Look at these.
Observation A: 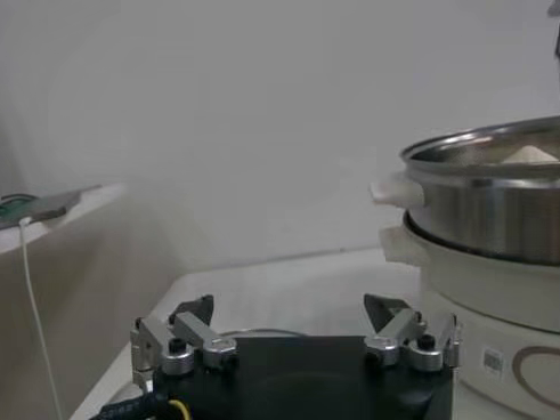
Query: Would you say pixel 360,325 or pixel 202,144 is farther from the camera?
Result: pixel 202,144
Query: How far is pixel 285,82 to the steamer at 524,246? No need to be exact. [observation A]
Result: 51 cm
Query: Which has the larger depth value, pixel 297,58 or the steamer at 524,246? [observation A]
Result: pixel 297,58
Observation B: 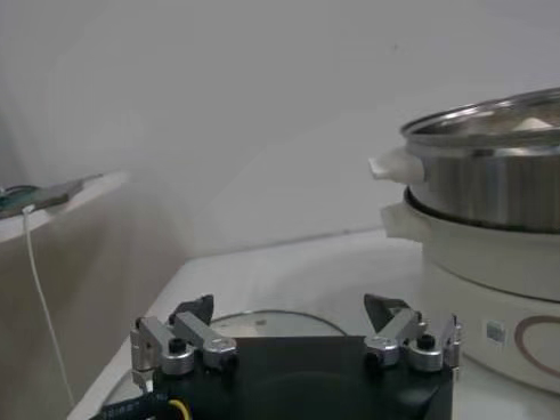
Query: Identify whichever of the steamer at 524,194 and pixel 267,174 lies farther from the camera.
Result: pixel 267,174
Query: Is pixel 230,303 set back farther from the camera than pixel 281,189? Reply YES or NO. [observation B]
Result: NO
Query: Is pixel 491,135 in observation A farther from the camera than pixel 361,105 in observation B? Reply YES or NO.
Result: NO
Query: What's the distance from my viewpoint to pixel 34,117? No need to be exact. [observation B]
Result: 74 cm
